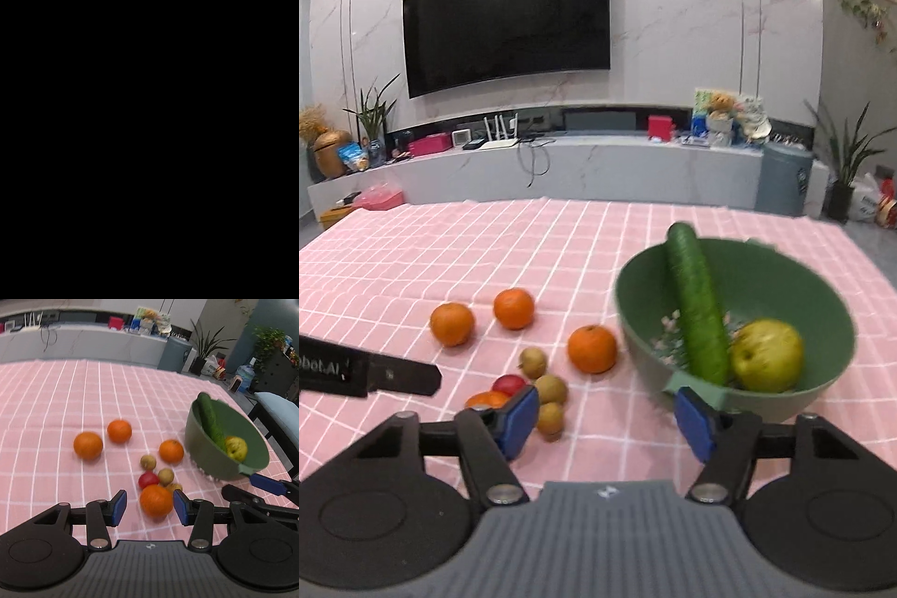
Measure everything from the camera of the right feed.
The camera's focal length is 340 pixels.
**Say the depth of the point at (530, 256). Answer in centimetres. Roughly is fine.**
47 centimetres

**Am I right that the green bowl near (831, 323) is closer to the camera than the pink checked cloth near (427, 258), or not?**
yes

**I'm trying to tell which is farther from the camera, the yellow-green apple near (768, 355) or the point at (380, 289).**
the point at (380, 289)

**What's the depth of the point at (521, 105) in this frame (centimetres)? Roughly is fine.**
173 centimetres

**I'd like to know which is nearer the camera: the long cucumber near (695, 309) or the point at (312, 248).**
the long cucumber near (695, 309)

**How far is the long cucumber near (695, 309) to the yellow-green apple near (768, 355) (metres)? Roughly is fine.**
0.07 metres

